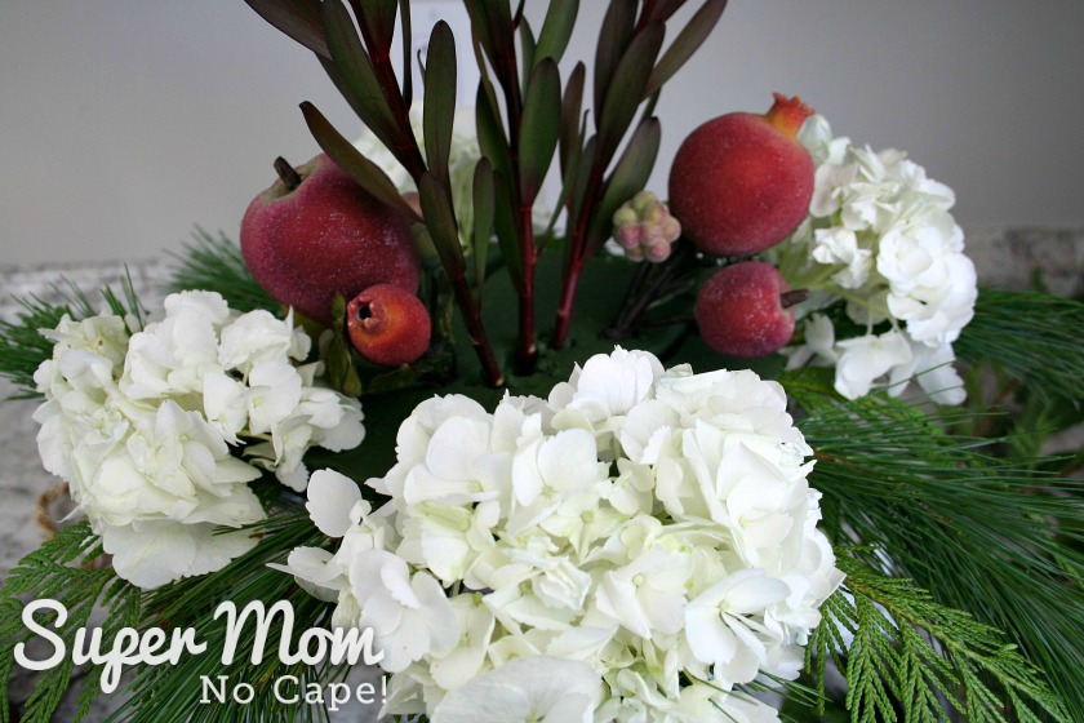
Give your best guess for how wide the sugared faux fruit seen at column 324, row 239 is.
Around 2.9 inches.
the white hydrangea bloom seen at column 182, row 429, width
Around 4.2 inches.
camera to the sugared faux fruit seen at column 324, row 239 distance pls
Around 16.4 inches.
depth of the white hydrangea bloom seen at column 182, row 429
Around 15.5 inches.
